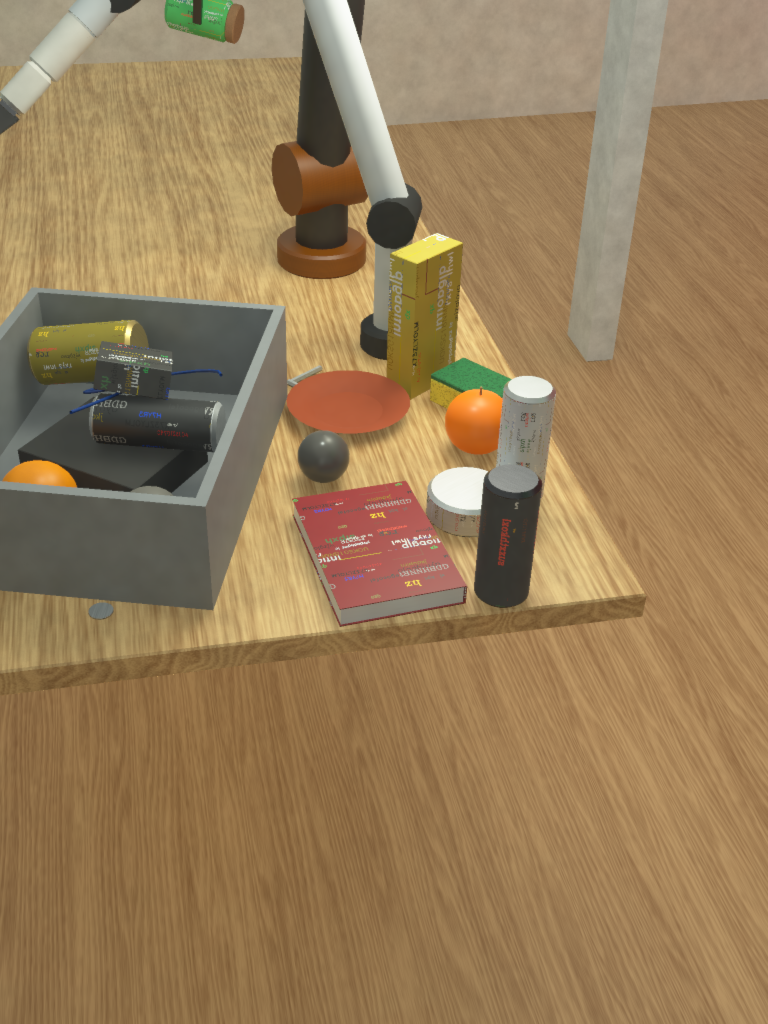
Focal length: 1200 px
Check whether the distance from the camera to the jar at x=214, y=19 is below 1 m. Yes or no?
no
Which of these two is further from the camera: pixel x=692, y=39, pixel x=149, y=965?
pixel x=692, y=39
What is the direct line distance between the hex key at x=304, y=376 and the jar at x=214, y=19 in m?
roughly 0.73 m
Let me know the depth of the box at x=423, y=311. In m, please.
roughly 1.40 m
